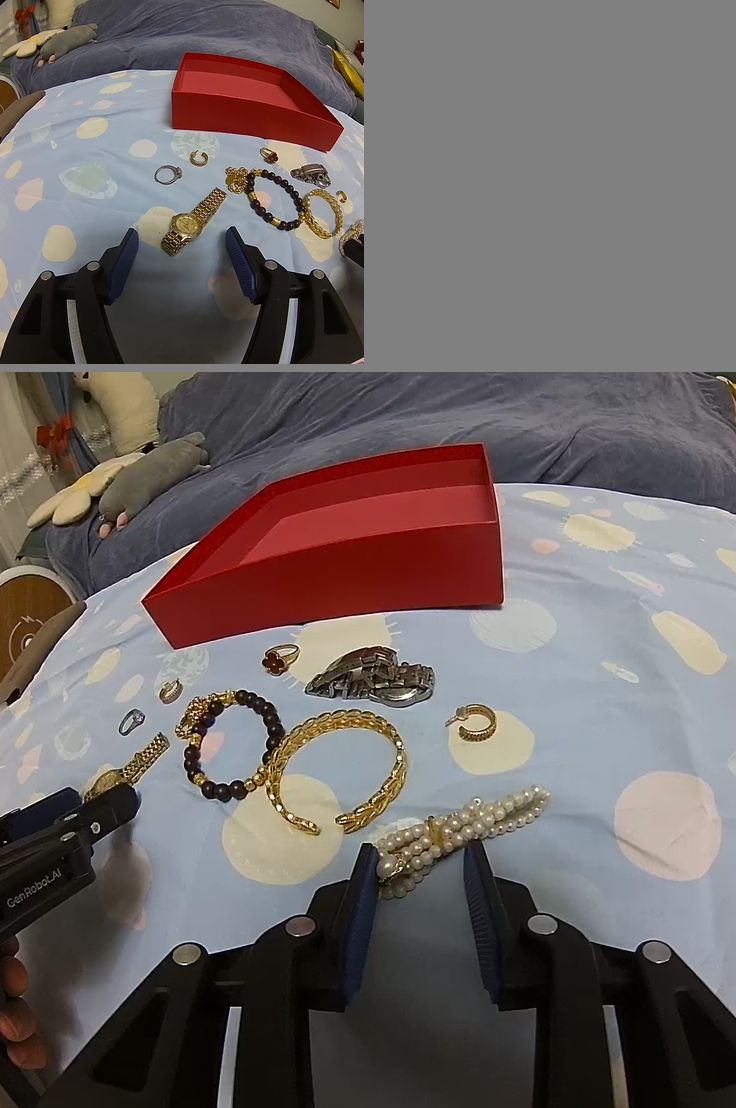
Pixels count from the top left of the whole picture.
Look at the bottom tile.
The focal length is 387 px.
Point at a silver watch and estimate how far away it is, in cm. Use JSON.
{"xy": [374, 680], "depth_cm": 17.3}
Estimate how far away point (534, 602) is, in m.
0.201
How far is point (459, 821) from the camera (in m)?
0.130
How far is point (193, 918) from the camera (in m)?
0.124
